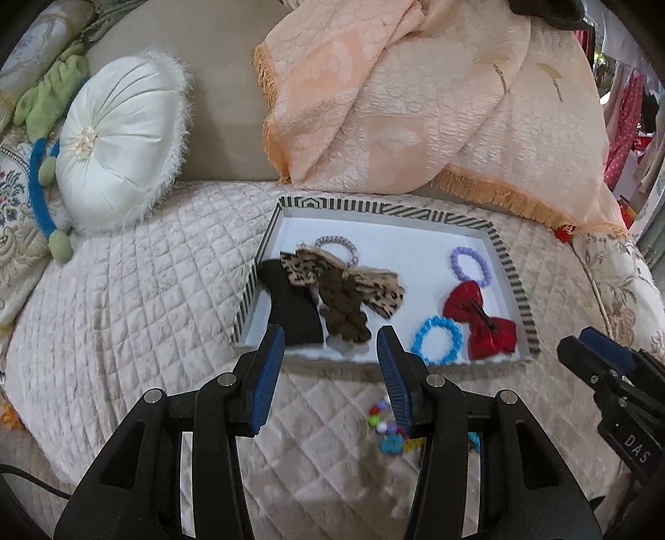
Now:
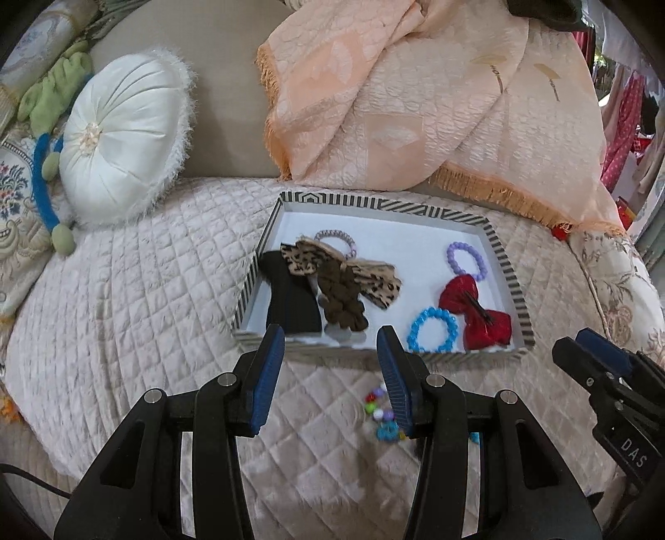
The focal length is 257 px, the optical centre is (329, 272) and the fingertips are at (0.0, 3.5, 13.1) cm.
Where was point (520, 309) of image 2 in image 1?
[526, 316]
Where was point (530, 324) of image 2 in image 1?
[536, 331]
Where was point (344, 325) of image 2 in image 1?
[346, 337]
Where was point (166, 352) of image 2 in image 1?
[165, 364]
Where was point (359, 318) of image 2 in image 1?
[362, 329]
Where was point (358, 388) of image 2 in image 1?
[361, 400]
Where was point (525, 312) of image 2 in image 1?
[531, 319]
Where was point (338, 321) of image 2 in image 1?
[340, 332]
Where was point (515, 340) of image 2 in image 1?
[520, 348]
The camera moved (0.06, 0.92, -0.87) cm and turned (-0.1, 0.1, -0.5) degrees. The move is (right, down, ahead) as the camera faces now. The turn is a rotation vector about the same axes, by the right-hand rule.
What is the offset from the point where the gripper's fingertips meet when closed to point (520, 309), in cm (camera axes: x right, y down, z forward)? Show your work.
Match in image 1: (526, 316)
Lens distortion: too large to triangulate
Depth by eye ≈ 25.0 cm
Right of the camera ≈ 23.7 cm
Down from the camera ≈ 4.6 cm
From the fingertips = (right, down, depth) - fingertips = (23.7, 4.6, 25.0) - (0.0, 3.5, 13.1) = (23.7, 1.1, 11.9) cm
Between the fingers? no
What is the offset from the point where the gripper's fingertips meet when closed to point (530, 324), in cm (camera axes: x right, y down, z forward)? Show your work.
Match in image 1: (536, 331)
Lens distortion: too large to triangulate
Depth by eye ≈ 22.6 cm
Right of the camera ≈ 23.5 cm
Down from the camera ≈ 6.0 cm
From the fingertips = (right, down, depth) - fingertips = (23.5, 6.0, 22.6) - (0.0, 3.5, 13.1) = (23.5, 2.5, 9.5) cm
Between the fingers? no
